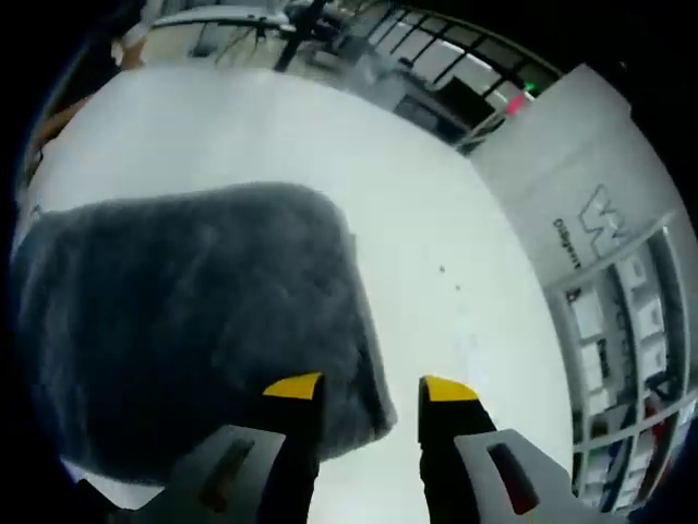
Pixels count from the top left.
**Question:** Point <500, 126> and point <259, 225>: which one is nearer to the camera? Answer in JSON.
**Answer:** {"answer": "point <259, 225>"}

**Question:** How much distance separates the camera from point <537, 214>? In metres, please. Answer in JSON.
**Answer:** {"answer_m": 1.80}

**Question:** I need the actual distance from point <441, 287> to point <354, 129>, not the on-screen one. In metres, please. Answer in JSON.
**Answer:** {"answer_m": 0.30}

**Question:** Please tell me the depth of point <441, 287> as seen from the camera. In metres, please. Answer in JSON.
**Answer:** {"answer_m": 0.28}

**Question:** distance from camera to point <551, 302>? In metres, please. Answer in JSON.
**Answer:** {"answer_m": 1.70}

